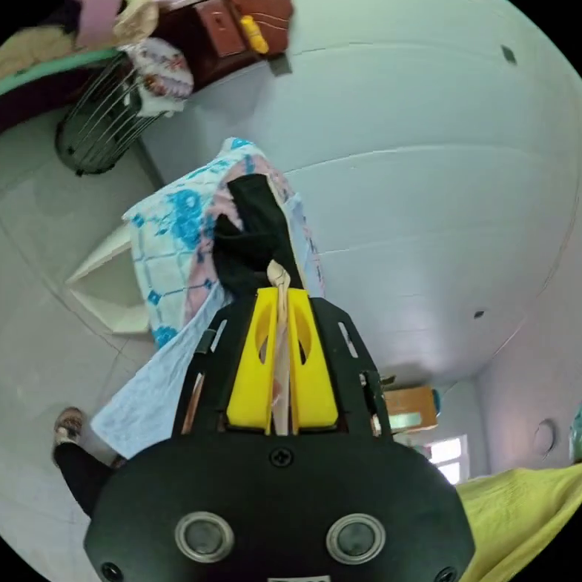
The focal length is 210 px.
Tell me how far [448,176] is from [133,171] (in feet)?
7.42

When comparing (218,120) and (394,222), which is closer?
(218,120)

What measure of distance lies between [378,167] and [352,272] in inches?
36.47

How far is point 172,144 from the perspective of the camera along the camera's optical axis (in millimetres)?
1146

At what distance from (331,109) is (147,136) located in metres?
1.33

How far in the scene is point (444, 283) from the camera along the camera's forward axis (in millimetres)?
1783

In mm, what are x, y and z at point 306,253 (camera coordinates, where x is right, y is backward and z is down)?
(90, -1178, -211)

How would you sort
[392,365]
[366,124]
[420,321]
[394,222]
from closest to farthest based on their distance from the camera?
[366,124]
[394,222]
[420,321]
[392,365]

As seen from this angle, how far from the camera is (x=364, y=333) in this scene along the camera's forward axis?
245.2cm

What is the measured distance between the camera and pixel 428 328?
233.8 cm

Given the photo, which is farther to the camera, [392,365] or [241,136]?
[392,365]

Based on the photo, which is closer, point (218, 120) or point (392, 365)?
point (218, 120)

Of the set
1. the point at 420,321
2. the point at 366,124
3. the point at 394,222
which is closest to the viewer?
the point at 366,124

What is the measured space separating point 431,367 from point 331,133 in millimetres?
3885

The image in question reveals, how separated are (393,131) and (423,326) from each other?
2211 mm

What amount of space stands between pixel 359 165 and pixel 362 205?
29.3cm

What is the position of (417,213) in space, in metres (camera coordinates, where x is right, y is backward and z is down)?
(0.943, -1.341, -0.579)

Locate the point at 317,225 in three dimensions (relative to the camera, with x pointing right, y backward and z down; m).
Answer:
(0.206, -1.545, -0.497)

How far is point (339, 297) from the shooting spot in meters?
2.09

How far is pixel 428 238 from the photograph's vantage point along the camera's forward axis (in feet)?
4.83

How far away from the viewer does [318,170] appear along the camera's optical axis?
4.069ft

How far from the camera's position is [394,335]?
8.202ft

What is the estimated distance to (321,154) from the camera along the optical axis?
115.8 centimetres
